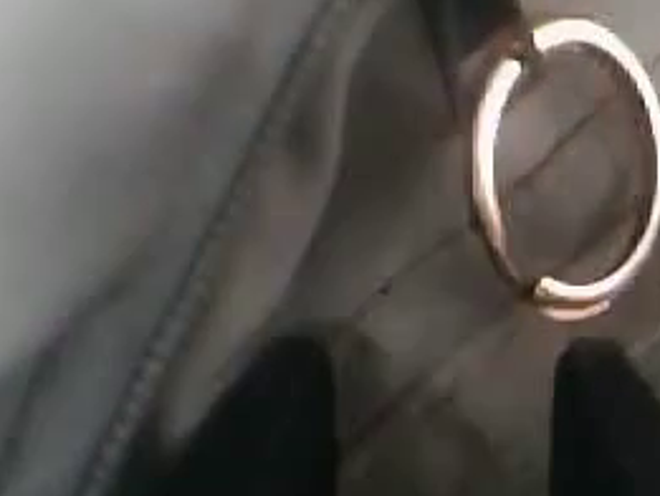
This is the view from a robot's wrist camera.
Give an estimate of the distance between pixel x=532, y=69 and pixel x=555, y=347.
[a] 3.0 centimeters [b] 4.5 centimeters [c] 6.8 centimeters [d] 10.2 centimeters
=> a
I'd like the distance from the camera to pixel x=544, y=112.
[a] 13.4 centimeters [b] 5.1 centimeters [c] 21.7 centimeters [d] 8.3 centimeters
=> a
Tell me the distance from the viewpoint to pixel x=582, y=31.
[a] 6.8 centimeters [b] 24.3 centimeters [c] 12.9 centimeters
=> c
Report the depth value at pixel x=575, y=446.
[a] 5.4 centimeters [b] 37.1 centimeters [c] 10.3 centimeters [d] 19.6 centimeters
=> c
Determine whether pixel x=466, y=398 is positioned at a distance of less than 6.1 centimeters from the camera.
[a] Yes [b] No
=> b
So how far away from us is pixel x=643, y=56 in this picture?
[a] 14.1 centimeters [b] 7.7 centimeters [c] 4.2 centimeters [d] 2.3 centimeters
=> a
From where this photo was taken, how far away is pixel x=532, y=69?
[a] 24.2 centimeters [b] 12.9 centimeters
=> b
